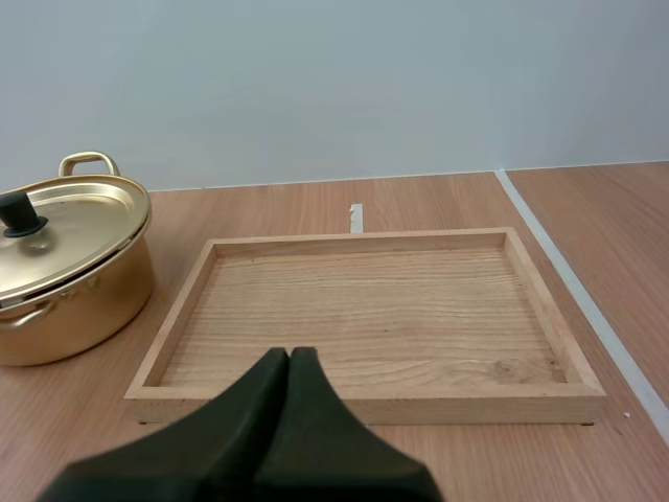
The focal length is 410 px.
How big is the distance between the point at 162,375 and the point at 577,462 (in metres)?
0.240

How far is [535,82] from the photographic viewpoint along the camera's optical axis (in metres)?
0.401

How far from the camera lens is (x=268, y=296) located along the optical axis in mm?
312

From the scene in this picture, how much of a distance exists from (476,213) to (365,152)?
0.466 feet

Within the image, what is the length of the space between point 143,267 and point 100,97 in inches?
9.11

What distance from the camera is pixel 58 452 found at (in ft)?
0.759

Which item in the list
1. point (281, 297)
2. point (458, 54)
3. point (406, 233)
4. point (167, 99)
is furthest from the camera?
point (167, 99)

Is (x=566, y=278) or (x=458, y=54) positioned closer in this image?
(x=566, y=278)

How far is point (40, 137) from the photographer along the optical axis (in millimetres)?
458

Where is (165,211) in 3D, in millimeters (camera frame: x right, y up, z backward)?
(-193, 49, -455)

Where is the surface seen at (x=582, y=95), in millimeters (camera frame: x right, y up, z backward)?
(250, 162, -408)

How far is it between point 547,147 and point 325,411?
0.463 meters

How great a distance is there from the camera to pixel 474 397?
21.1 cm

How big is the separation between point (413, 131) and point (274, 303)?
25.3 cm

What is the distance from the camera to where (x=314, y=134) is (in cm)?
44.5

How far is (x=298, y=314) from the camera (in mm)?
293

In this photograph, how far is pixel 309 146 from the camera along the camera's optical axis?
454 millimetres

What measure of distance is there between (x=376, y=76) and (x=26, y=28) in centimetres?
34.0

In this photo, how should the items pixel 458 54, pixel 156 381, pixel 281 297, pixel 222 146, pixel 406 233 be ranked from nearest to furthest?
pixel 156 381
pixel 281 297
pixel 406 233
pixel 458 54
pixel 222 146

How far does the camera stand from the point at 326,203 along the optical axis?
43.9 cm

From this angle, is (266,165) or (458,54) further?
(266,165)

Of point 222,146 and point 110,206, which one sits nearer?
point 110,206

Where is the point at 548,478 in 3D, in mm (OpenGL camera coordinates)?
(104, -111, -198)
